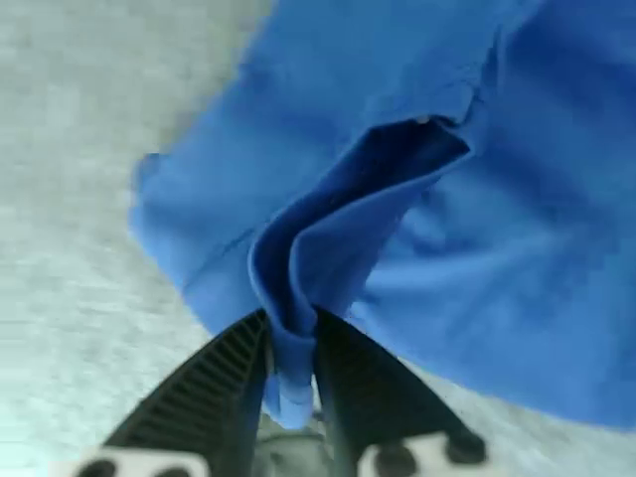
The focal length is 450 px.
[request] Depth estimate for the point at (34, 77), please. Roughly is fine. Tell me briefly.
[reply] 0.24 m.
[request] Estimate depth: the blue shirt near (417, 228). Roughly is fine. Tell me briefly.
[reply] Estimated at 0.19 m.
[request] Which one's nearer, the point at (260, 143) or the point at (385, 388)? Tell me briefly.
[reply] The point at (385, 388) is nearer.
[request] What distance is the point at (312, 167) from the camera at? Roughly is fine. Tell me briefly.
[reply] Roughly 0.20 m from the viewpoint.
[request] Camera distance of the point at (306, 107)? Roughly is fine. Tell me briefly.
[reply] It's roughly 0.20 m from the lens.
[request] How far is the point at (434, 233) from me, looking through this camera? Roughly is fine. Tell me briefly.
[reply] It's 0.19 m away.
